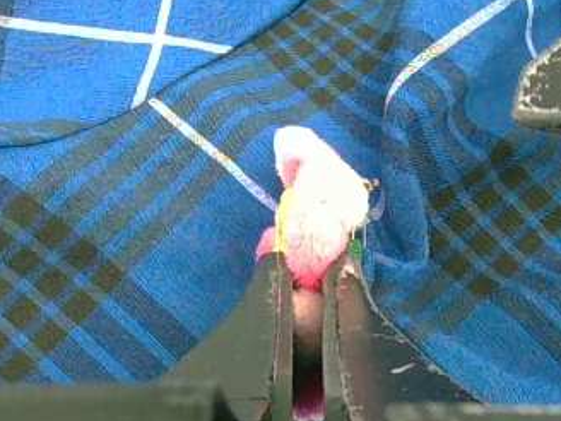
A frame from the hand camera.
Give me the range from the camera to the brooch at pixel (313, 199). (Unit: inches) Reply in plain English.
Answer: The distance between the lens and the brooch at pixel (313, 199) is 5.1 in.
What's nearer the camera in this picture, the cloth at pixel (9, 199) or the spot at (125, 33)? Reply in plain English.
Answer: Between the cloth at pixel (9, 199) and the spot at (125, 33), the one closer to the camera is the cloth at pixel (9, 199).
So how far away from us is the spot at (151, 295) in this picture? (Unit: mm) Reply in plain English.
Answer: From where the picture was taken, the spot at (151, 295) is about 173 mm away.
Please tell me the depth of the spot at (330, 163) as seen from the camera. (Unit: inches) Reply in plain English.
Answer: In camera coordinates, the spot at (330, 163) has a depth of 5.5 in.
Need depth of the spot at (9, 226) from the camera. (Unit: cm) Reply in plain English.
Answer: Seen from the camera, the spot at (9, 226) lies at a depth of 16.3 cm.
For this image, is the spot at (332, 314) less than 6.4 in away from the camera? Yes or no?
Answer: yes
